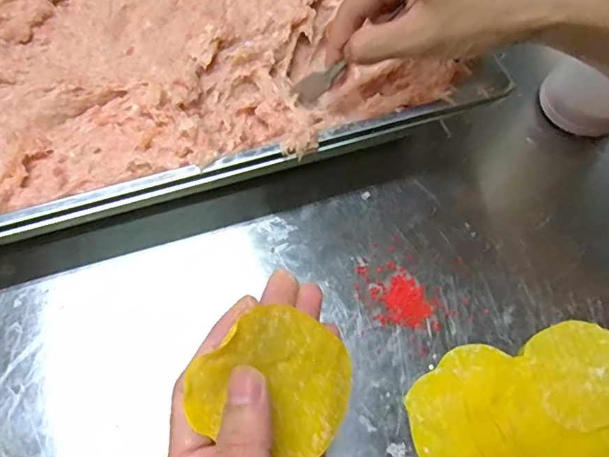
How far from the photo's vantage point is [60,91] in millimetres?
366

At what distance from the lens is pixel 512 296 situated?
0.39 meters

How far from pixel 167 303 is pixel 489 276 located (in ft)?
0.79

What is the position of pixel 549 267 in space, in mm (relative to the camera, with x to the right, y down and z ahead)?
(182, 30, 396)

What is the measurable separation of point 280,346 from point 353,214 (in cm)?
19.1

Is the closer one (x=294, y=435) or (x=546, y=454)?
(x=294, y=435)

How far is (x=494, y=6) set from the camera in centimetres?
29.2

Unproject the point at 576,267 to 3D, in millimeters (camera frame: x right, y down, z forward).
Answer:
(202, 30, 397)

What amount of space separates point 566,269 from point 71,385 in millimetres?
370

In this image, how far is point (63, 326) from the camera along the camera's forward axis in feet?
1.15

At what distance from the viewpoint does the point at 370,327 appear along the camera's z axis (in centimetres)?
36.8

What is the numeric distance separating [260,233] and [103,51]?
0.19 metres

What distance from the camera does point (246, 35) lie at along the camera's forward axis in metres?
0.42

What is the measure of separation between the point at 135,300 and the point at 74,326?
0.05 meters

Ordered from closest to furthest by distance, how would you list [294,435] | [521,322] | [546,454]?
[294,435] → [546,454] → [521,322]

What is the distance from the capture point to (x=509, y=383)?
1.153ft

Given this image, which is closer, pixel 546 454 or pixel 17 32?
pixel 546 454

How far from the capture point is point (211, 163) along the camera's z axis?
332mm

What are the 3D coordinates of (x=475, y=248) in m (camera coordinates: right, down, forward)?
(0.129, 0.016, 0.398)

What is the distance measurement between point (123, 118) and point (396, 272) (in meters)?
0.23

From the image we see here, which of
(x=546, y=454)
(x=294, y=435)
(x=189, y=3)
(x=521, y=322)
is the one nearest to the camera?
(x=294, y=435)

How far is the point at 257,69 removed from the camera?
40.1cm
